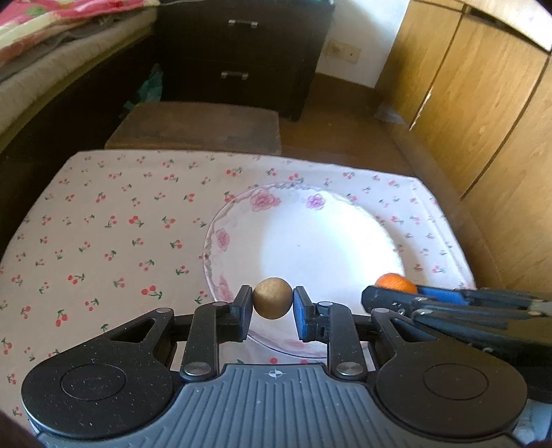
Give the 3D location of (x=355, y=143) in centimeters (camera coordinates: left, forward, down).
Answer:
(-32.2, 95.8, -36.2)

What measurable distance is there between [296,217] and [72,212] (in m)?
0.264

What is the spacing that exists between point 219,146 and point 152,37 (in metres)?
0.616

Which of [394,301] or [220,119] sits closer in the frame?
[394,301]

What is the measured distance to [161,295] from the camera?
20.5 centimetres

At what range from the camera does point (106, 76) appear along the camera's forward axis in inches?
15.76

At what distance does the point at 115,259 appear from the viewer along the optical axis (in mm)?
214

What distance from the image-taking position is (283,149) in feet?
2.701

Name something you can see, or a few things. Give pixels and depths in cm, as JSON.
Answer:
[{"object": "white cherry-print cloth", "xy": [104, 221], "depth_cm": 23.8}, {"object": "orange", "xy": [395, 282], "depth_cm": 15.8}, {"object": "low brown stool", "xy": [197, 128], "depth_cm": 37.6}, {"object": "small round brown fruit", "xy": [272, 298], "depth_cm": 13.9}, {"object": "dark drawer chest", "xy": [242, 52], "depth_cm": 70.6}]

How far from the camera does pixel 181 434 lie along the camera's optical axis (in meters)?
0.037

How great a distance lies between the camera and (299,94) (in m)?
0.859

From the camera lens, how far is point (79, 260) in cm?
20.1

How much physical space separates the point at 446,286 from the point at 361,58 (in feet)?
4.168

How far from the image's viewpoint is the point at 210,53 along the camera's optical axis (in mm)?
695

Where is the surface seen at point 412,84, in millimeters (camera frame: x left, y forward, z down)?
(-598, 869, -645)

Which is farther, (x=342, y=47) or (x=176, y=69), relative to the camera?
(x=342, y=47)

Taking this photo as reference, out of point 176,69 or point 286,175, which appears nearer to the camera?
point 286,175

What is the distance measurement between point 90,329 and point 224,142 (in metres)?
0.304
